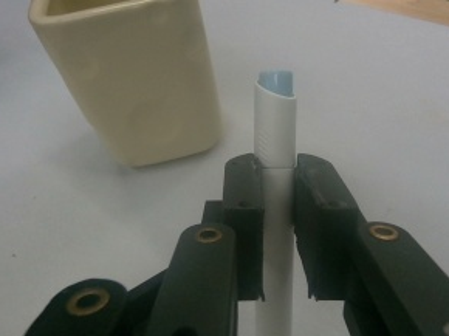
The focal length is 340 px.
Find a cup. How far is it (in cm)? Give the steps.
Location: (126, 45)
Edges: (67, 86), (209, 59)
Apparent size = √((209 − 67)² + (86 − 59)²) = 145 px
True size ≈ 7.7 cm
Distance = focal length × true size ÷ apparent size = 340 × 7.7 ÷ 145 = 18.1 cm
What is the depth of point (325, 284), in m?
0.081
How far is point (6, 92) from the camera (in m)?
0.309
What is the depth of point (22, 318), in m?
0.176
